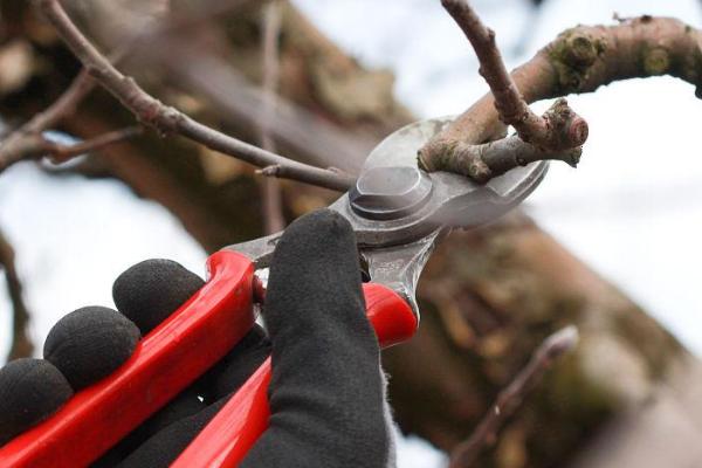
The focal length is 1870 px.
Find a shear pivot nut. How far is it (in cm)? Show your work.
Location: (390, 192)
Endpoints: (350, 200), (431, 184)
Span in pixels = sqrt((431 - 350)**2 + (200 - 184)**2) = 83 px
Actual span ~ 2.2 cm
Distance from the camera = focal length * actual span / span in pixels = 1870 * 2.2 / 83 = 49.6 cm
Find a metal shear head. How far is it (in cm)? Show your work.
Location: (413, 208)
Endpoints: (254, 262), (546, 164)
Span in pixels = sqrt((546 - 254)**2 + (262 - 164)**2) = 308 px
Actual span ~ 8.2 cm
Distance from the camera = focal length * actual span / span in pixels = 1870 * 8.2 / 308 = 49.8 cm
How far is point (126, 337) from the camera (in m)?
0.460
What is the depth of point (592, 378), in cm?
72.3
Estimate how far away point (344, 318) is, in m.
0.443
